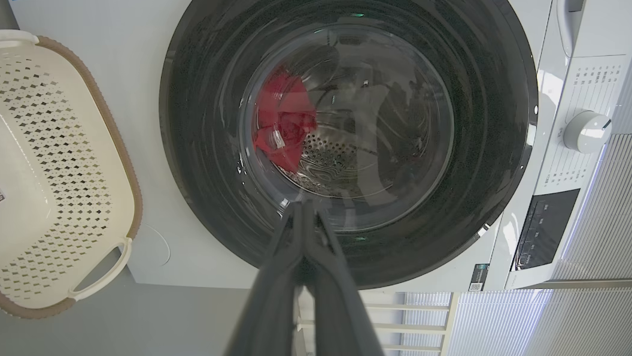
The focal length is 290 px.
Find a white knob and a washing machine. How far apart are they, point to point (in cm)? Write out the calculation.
White knob: pixel (588, 130), depth: about 34.6 cm
Washing machine: pixel (441, 118), depth: about 37.3 cm
Difference across the image: about 17.6 cm
Depth difference = 37.3 - 34.6 = 2.7 cm
Distance = sqrt(difference across the image^2 + depth difference^2) = sqrt(17.6^2 + 2.7^2) = 17.8 cm
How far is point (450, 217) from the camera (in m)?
0.388
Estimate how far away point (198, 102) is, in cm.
35.0
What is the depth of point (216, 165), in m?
0.389
